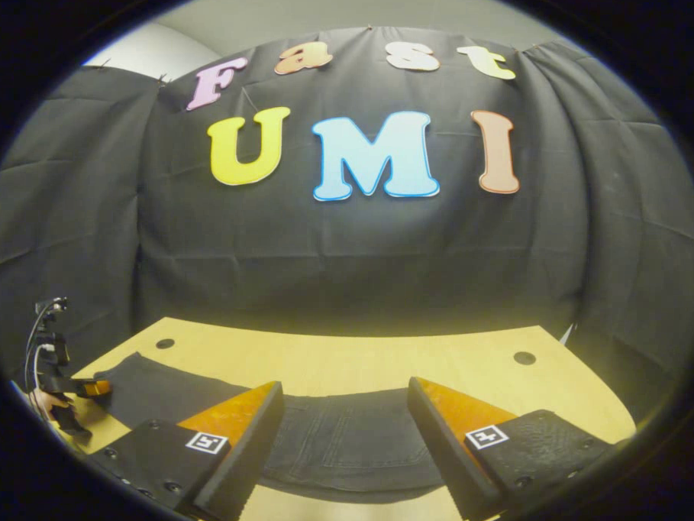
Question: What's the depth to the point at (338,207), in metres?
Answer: The camera is 0.615 m from the point at (338,207).

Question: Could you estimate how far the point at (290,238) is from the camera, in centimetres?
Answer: 64.8 cm, roughly.

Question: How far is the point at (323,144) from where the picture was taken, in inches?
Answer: About 22.9 in.

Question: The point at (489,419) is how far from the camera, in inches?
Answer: About 2.8 in from the camera.

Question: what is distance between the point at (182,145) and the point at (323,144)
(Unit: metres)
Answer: ~0.477 m

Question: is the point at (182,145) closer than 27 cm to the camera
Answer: No.

